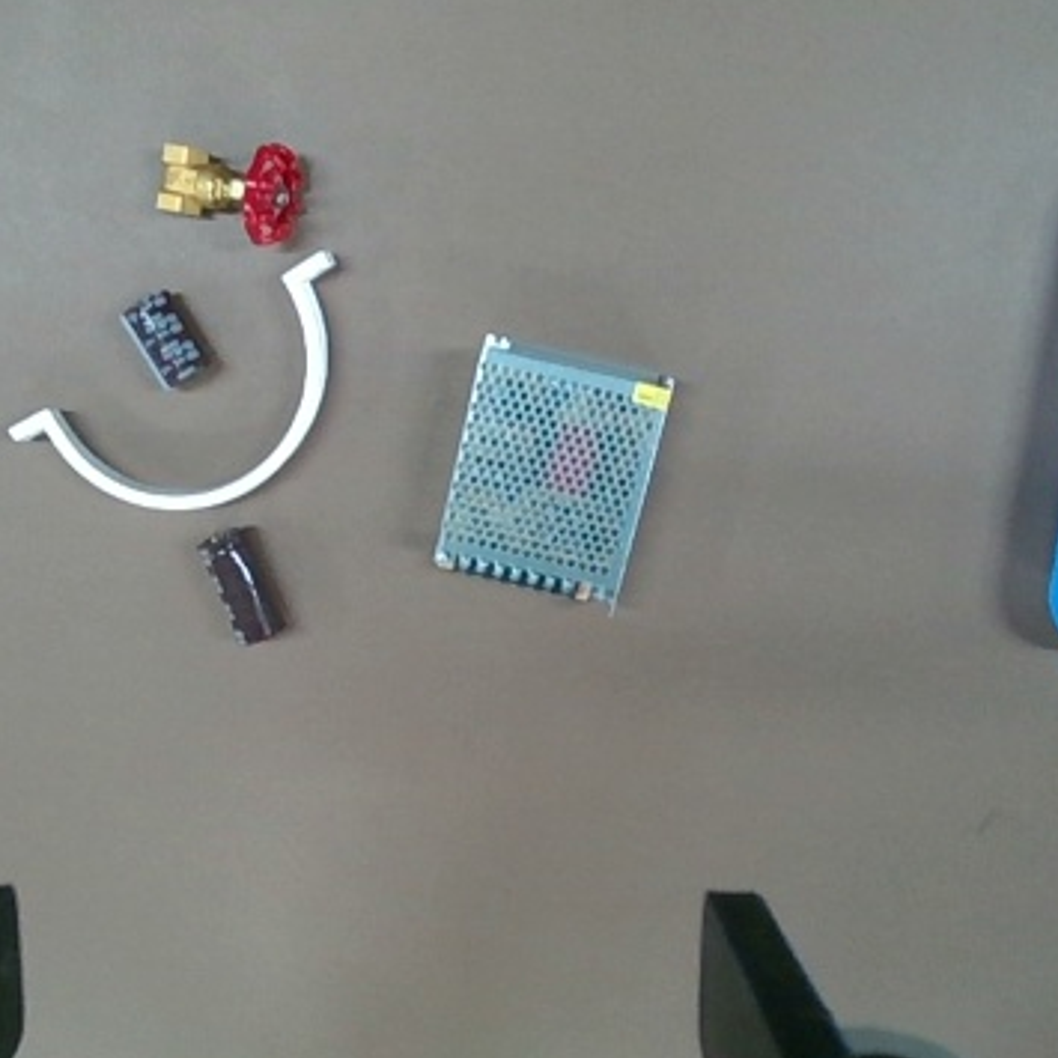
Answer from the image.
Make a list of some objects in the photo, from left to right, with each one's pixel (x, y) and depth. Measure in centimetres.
white curved handle: [49, 424], 62.1 cm
black capacitor: [159, 326], 60.8 cm
brass valve: [195, 183], 59.5 cm
black capacitor: [233, 561], 63.4 cm

